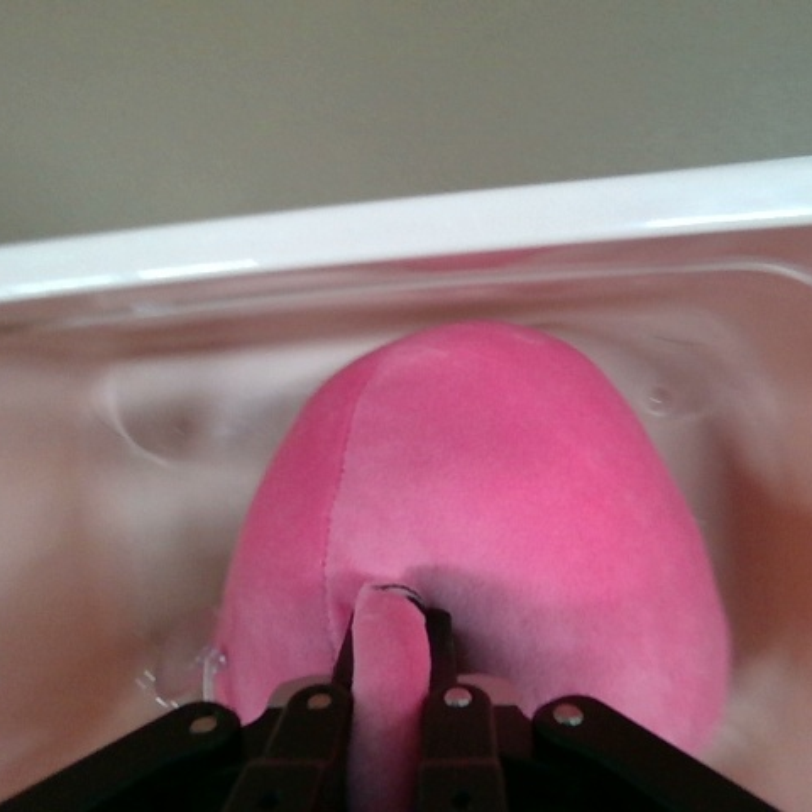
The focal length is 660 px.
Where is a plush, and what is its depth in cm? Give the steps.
Position in the image: (469, 466)
Edges: (222, 607), (690, 515)
Size in pixels = sqrt((690 - 222)^2 + (607 - 515)^2) = 477 px
Physical size: about 13.5 cm
Distance = focal length * physical size / size in pixels = 660 * 13.5 / 477 = 18.7 cm
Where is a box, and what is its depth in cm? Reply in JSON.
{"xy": [105, 388], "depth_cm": 28.2}
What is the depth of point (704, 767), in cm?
9.6
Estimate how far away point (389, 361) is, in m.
0.19
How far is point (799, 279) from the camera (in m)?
0.17
